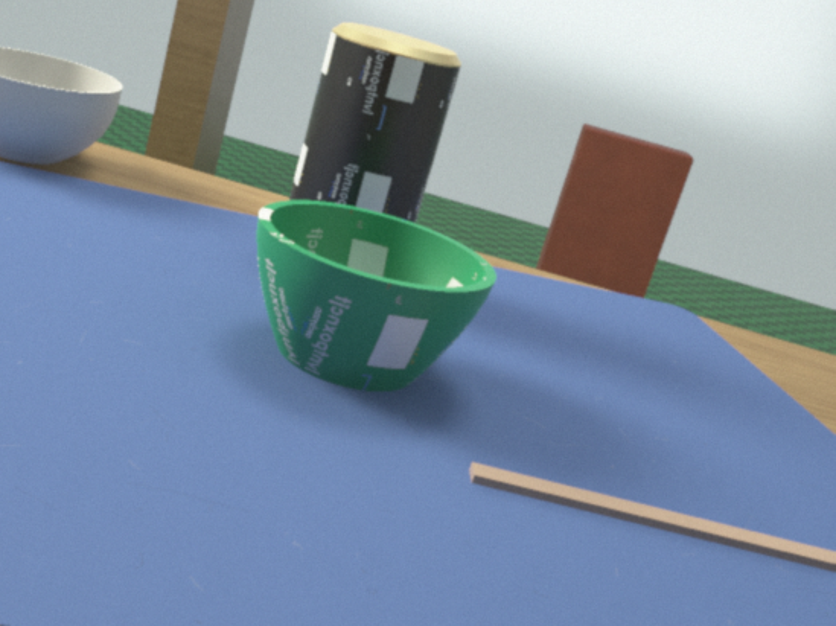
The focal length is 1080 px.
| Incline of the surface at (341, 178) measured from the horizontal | 90° |
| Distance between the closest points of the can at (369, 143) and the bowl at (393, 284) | 4 cm |
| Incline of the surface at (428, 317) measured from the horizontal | 75° |
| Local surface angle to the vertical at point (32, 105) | 6° |
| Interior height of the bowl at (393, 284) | 5 cm |
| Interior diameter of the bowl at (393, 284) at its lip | 9 cm |
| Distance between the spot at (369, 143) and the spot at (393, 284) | 14 cm |
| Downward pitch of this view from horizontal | 18° |
